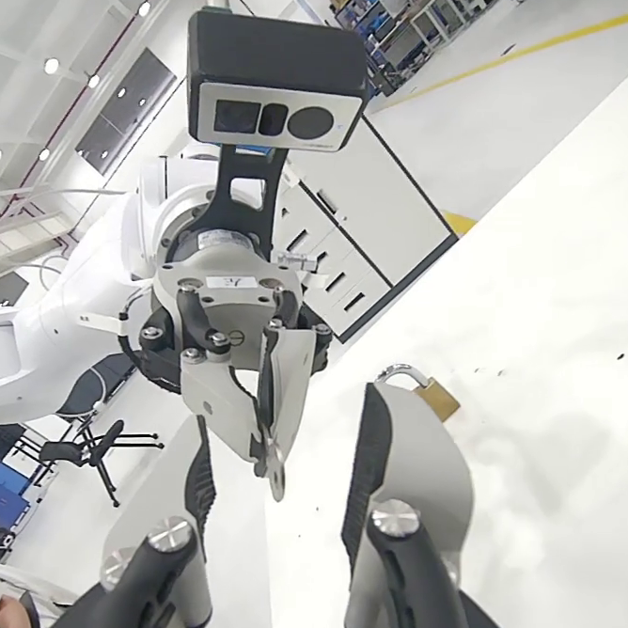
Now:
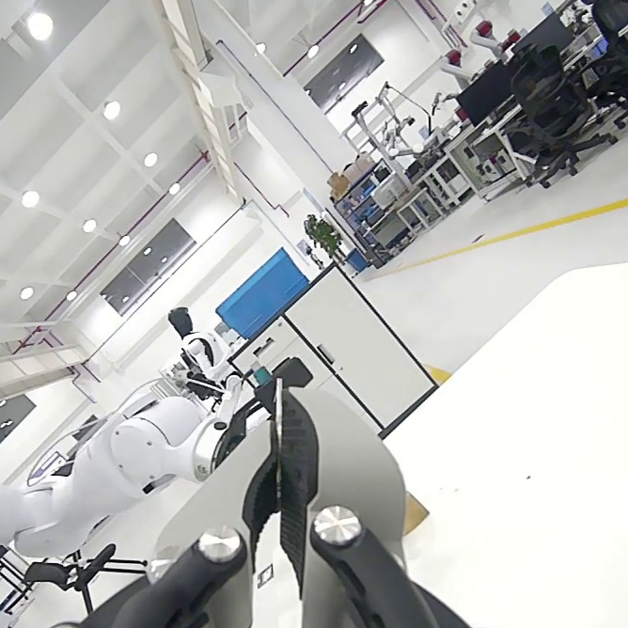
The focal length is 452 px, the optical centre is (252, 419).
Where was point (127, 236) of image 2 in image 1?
[96, 75]
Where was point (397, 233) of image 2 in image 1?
[410, 49]
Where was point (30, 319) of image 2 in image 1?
[4, 186]
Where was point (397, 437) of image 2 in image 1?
[410, 299]
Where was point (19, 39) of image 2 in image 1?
out of view
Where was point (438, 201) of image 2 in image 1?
[460, 5]
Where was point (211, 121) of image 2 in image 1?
out of view
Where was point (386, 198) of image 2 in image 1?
[398, 4]
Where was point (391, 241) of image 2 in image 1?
[403, 59]
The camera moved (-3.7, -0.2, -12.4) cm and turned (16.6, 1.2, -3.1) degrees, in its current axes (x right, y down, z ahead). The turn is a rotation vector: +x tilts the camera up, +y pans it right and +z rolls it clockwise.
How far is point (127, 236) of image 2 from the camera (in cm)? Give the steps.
In image 1: (96, 75)
Lens distortion: too large to triangulate
Depth by eye: about 623.7 cm
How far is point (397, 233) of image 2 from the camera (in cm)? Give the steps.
In image 1: (410, 49)
Lens distortion: too large to triangulate
Depth by eye: about 613.0 cm
